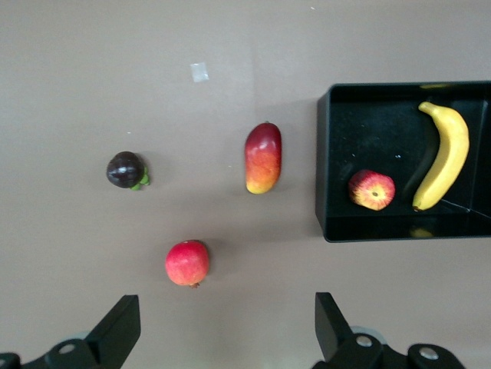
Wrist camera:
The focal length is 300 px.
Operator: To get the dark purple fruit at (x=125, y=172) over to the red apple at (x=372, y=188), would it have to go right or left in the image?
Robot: right
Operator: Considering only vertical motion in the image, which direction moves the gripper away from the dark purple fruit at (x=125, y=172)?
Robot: down
